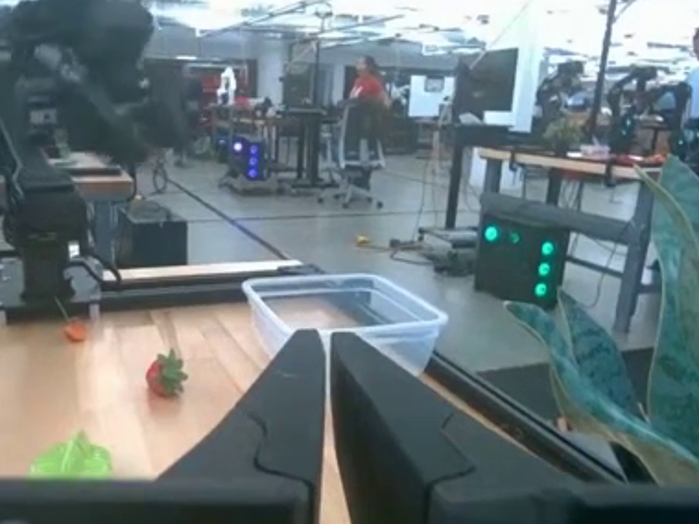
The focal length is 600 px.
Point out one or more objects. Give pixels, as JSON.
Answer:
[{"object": "tub", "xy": [345, 316]}]

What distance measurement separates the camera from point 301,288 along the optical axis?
71.4 centimetres

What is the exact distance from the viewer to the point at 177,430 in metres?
0.491

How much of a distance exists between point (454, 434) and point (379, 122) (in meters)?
5.080

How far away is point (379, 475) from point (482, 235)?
10.690ft

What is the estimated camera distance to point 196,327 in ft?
2.378

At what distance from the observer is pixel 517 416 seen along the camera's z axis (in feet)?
1.711

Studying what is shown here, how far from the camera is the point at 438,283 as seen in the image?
135.60 inches

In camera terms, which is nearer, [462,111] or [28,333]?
[28,333]

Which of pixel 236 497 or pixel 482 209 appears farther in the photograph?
pixel 482 209

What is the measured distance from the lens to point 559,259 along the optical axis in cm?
297.7

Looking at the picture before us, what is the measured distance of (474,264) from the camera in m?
3.543

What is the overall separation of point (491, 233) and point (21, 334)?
9.151ft

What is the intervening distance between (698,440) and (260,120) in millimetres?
5004

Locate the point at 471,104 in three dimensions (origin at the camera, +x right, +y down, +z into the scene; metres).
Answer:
(0.677, -0.902, 3.570)

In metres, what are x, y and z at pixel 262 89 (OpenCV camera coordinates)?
(-0.748, -1.468, 5.060)

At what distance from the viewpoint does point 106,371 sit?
583mm

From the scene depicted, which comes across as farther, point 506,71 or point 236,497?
point 506,71
